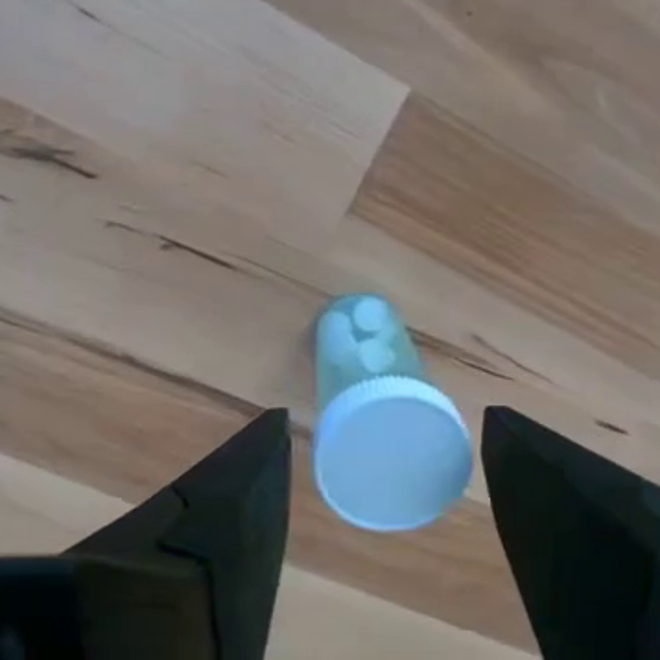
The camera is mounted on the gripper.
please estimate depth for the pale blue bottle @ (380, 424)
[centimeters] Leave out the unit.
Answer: 9.4
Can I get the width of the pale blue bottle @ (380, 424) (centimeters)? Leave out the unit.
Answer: 2.3
